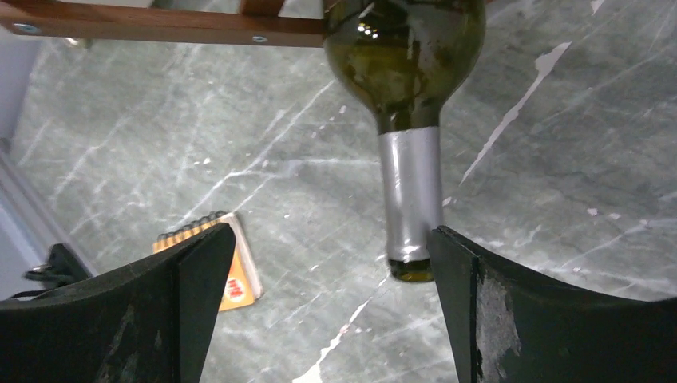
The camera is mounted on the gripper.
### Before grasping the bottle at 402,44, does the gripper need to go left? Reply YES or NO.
NO.

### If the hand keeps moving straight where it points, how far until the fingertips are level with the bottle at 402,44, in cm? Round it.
6 centimeters.

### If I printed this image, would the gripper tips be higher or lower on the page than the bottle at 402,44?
Lower.

